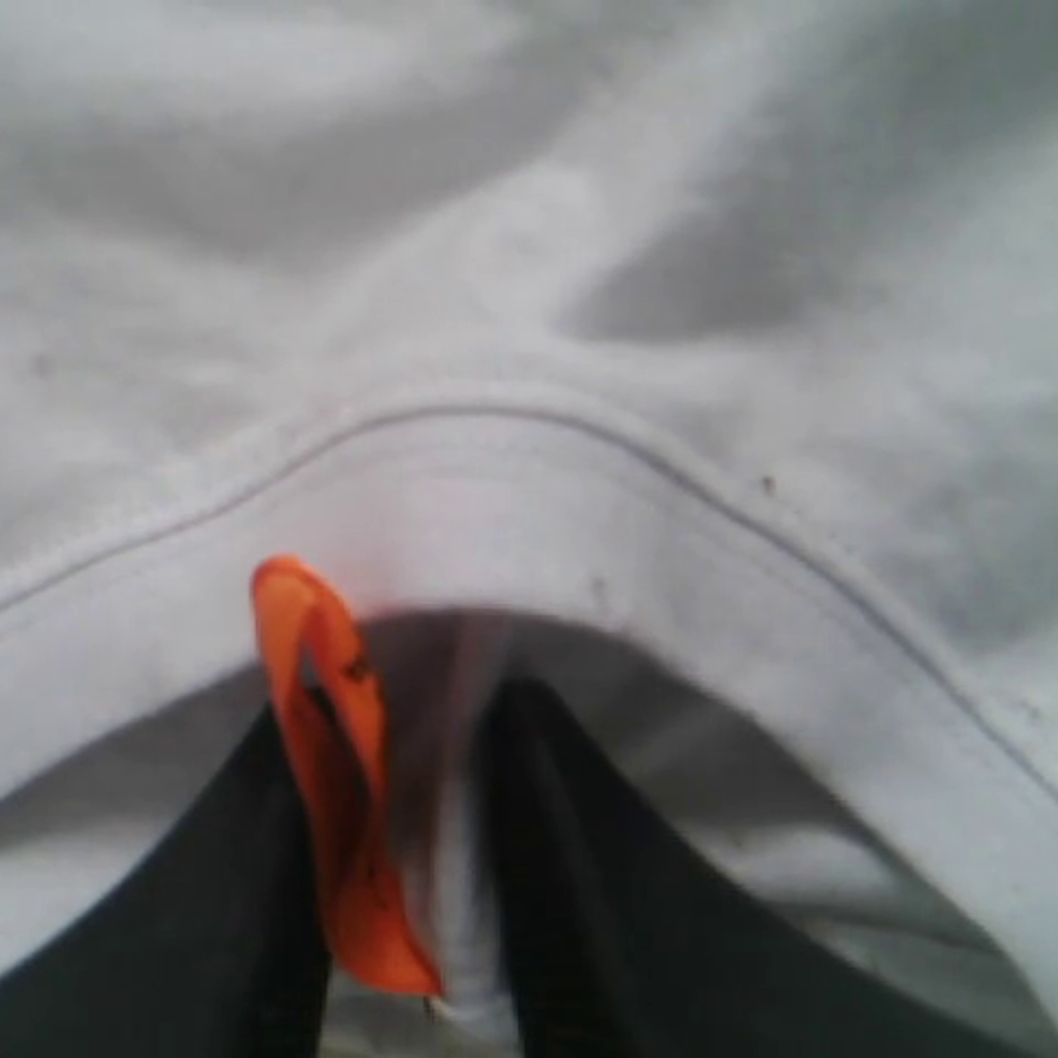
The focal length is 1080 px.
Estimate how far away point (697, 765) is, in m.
0.11
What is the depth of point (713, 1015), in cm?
6.2
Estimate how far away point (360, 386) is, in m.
0.11
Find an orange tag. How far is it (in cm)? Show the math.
Location: (333, 772)
Endpoints: (294, 556), (393, 990)
Span in pixels = sqrt((393 - 294)^2 + (990 - 556)^2) = 445 px
Real span ≈ 4.4 cm
Distance from the camera = focal length * real span / span in pixels = 1080 * 4.4 / 445 = 10.7 cm
